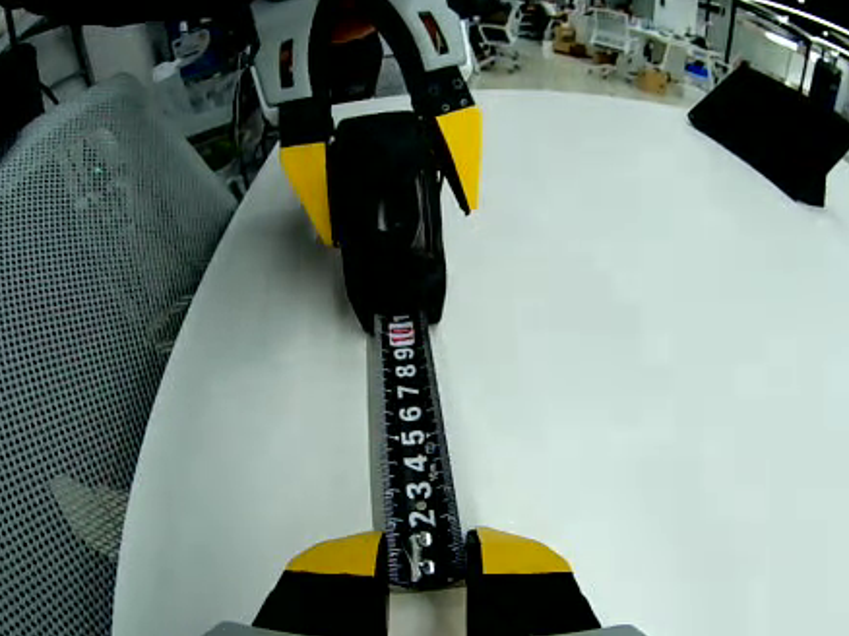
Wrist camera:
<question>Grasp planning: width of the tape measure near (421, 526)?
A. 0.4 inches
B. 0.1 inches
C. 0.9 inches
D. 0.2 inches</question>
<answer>C.</answer>
